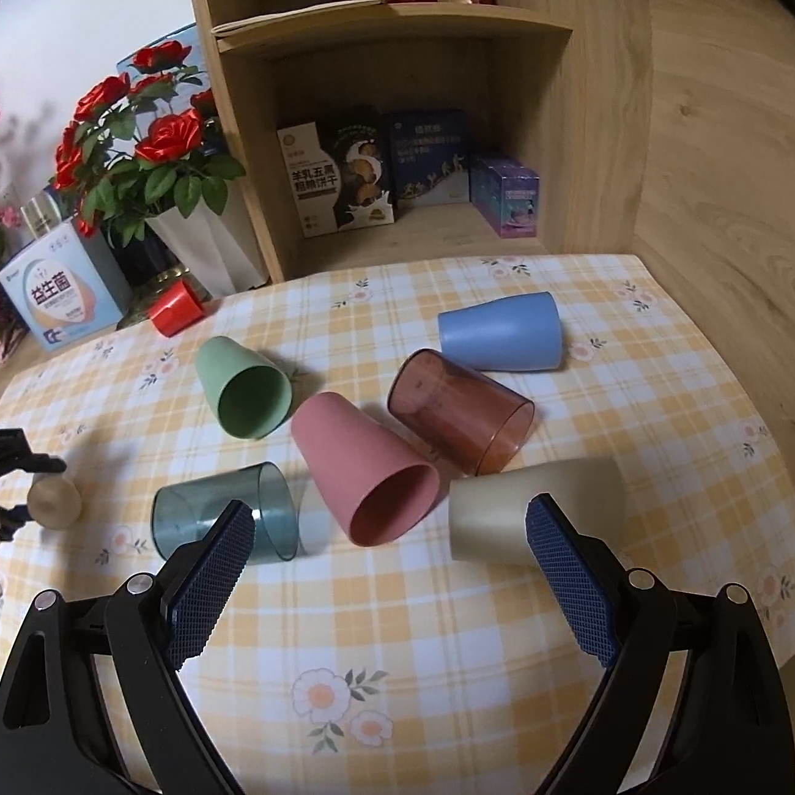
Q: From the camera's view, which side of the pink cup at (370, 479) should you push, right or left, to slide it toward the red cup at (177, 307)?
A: right
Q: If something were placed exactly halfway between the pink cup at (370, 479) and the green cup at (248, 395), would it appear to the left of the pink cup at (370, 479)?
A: yes
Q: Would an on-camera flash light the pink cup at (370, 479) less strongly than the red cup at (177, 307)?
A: no
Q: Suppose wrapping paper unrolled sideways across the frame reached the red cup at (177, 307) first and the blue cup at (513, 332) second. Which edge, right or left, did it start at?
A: left
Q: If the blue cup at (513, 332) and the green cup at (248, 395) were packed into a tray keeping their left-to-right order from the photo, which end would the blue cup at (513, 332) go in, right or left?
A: right
